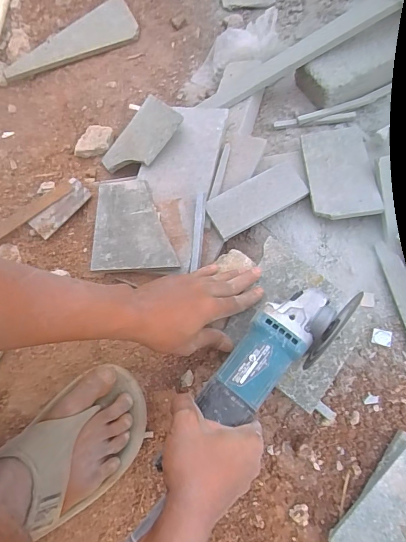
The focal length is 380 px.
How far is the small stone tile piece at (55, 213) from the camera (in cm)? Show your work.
Opposite edges: (83, 186), (36, 233)
Actual span ≈ 11.3 cm
Span in the image = √((83 − 36)² + (233 − 186)²) = 66 px
Depth = focal length × actual span ÷ span in the image = 380 × 11.3 ÷ 66 = 65.1 cm
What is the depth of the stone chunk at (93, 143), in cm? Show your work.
Opposite edges: (76, 142), (112, 142)
Actual span ≈ 6.7 cm
Span in the image = 112 − 76 = 36 px
Depth = focal length × actual span ÷ span in the image = 380 × 6.7 ÷ 36 = 70.7 cm
